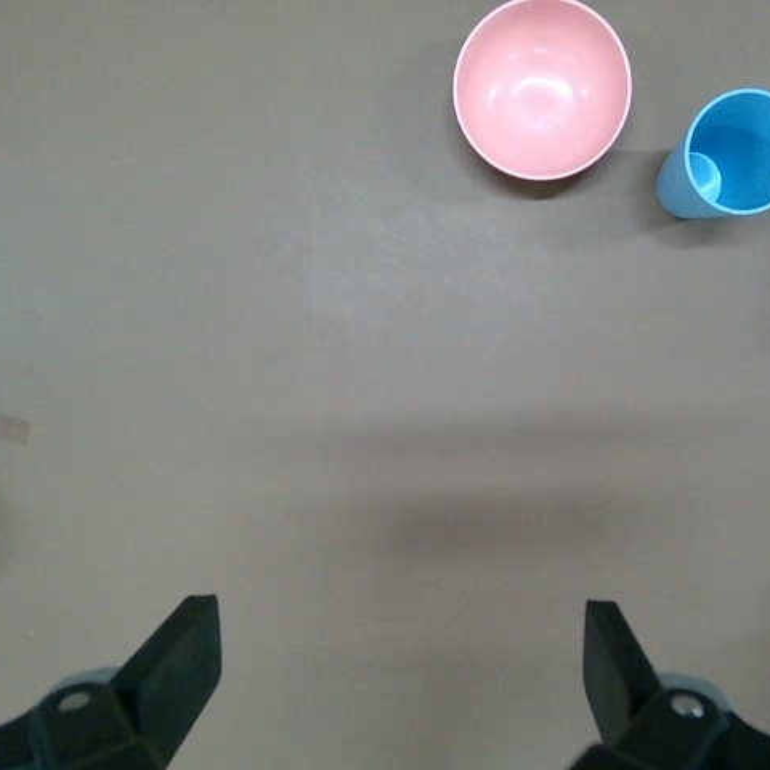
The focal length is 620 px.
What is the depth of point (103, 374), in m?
0.55
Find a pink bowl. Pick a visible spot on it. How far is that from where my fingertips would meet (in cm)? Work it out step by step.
Where the fingertips would meet: pixel (407, 613), depth ≈ 16.4 cm
Pink bowl: pixel (543, 87), depth ≈ 50.7 cm
Forward = object depth - fingertip depth = 50.7 - 16.4 = 34.3 cm
Right of the fingertips ≈ 8.8 cm
Down from the fingertips ≈ -30.6 cm
Total distance = sqrt(forward^2 + right^2 + down^2) = sqrt(34.3^2 + 8.8^2 + (-30.6)^2) = 46.8 cm
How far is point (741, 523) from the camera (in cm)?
55.7
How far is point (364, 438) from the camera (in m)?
0.55
